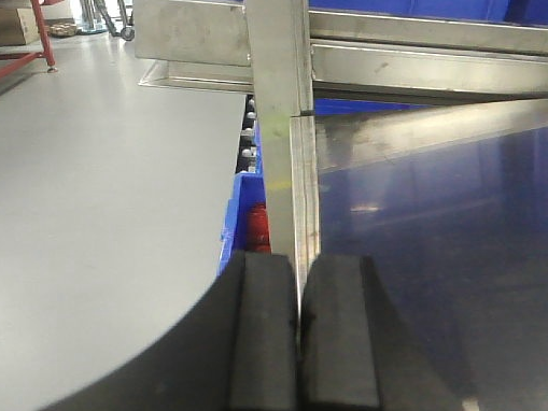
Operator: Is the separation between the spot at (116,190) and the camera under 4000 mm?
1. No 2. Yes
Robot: 2. Yes
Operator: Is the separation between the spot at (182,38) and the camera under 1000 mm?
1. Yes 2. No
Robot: 1. Yes
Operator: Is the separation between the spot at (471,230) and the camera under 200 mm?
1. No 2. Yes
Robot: 1. No
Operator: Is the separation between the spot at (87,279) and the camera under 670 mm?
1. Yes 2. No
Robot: 2. No
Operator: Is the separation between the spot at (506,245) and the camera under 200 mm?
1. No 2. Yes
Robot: 1. No
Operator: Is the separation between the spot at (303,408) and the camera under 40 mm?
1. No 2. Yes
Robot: 1. No
